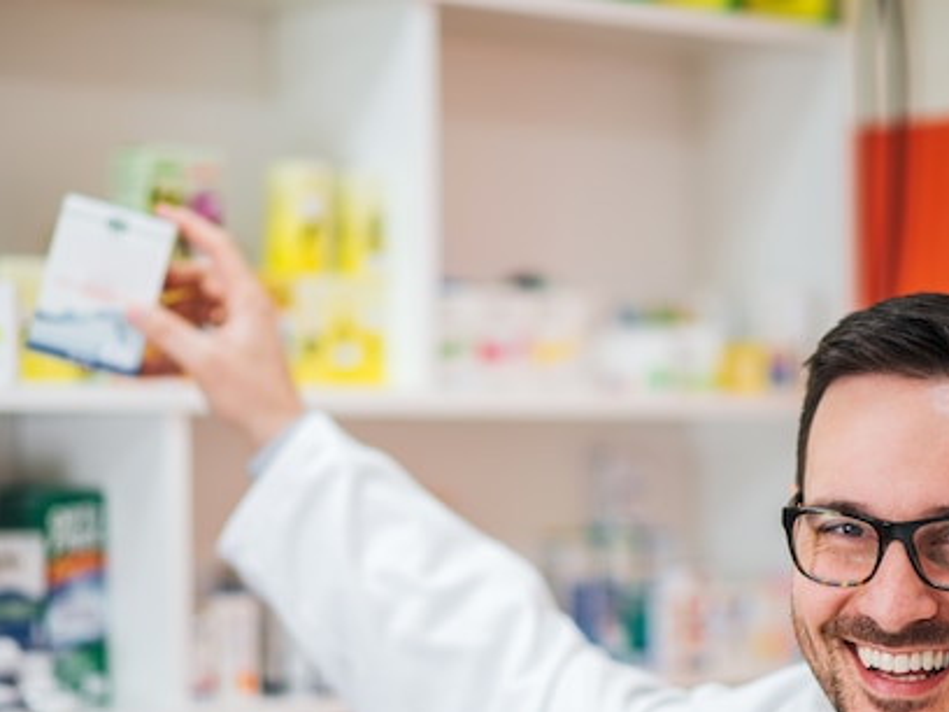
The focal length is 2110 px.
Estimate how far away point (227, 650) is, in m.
3.148
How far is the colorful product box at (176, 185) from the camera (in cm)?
308.0
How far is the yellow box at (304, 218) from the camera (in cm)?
328.5
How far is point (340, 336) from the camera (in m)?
3.268
